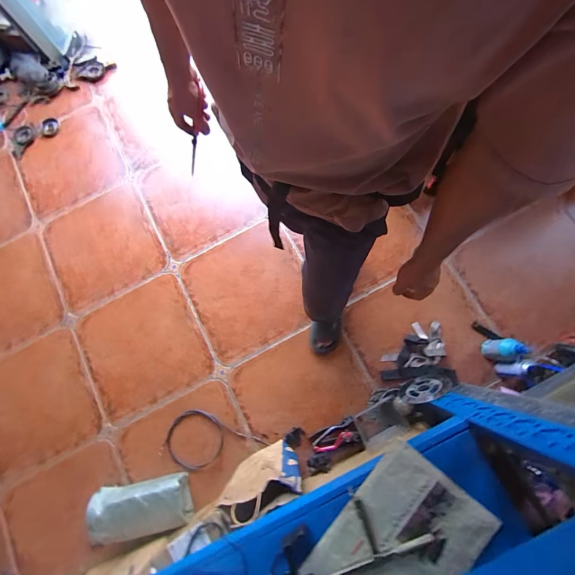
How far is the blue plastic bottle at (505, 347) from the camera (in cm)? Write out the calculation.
Edges: (480, 350), (529, 348)
Physical size: about 16.9 cm
Size in pixels = sqrt((529 - 480)^2 + (350 - 348)^2) = 49 px
Focal length: about 310 px
Distance = focal length * physical size / size in pixels = 310 * 16.9 / 49 = 106.9 cm
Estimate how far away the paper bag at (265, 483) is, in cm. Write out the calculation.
Edges: (217, 507), (299, 461)
Physical size: about 29.2 cm
Size in pixels = sqrt((299 - 217)^2 + (507 - 461)^2) = 94 px
Distance = focal length * physical size / size in pixels = 310 * 29.2 / 94 = 96.3 cm
